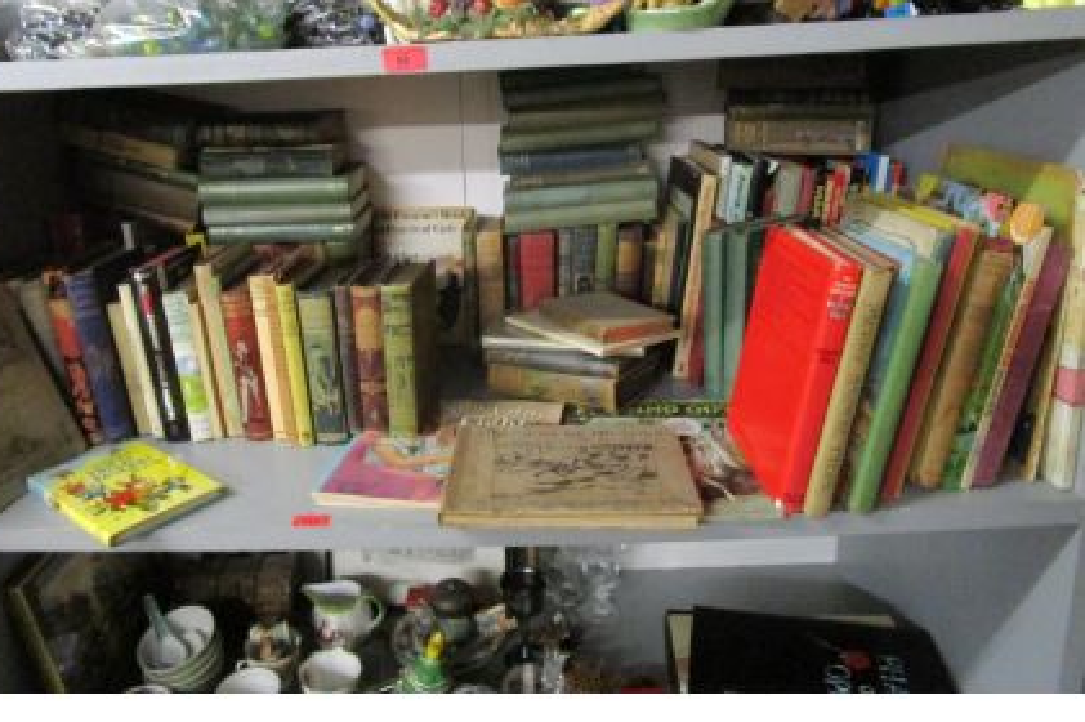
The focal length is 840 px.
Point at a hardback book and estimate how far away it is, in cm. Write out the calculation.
Location: (849, 370)
Edges: (818, 517), (872, 251)
Span in pixels = sqrt((872 - 818)**2 + (517 - 251)**2) = 271 px
Actual span ~ 23.7 cm
Distance = focal length * actual span / span in pixels = 840 * 23.7 / 271 = 73.5 cm
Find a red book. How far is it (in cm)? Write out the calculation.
Location: (792, 359)
Edges: (771, 496), (810, 233)
Span in pixels = sqrt((810 - 771)**2 + (496 - 233)**2) = 266 px
Actual span ~ 24.7 cm
Distance = focal length * actual span / span in pixels = 840 * 24.7 / 266 = 78.0 cm
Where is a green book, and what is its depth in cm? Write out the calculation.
Location: (887, 364)
Edges: (862, 511), (911, 243)
Span in pixels = sqrt((911 - 862)**2 + (511 - 243)**2) = 272 px
Actual span ~ 24.0 cm
Distance = focal length * actual span / span in pixels = 840 * 24.0 / 272 = 74.1 cm
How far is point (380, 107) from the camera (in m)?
1.118
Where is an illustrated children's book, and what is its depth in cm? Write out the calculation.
Location: (124, 491)
Edges: (34, 491), (225, 488)
Span in pixels = sqrt((225 - 34)**2 + (491 - 488)**2) = 191 px
Actual span ~ 18.9 cm
Distance = focal length * actual span / span in pixels = 840 * 18.9 / 191 = 83.1 cm
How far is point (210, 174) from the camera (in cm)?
99.1
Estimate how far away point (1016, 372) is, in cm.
77.1
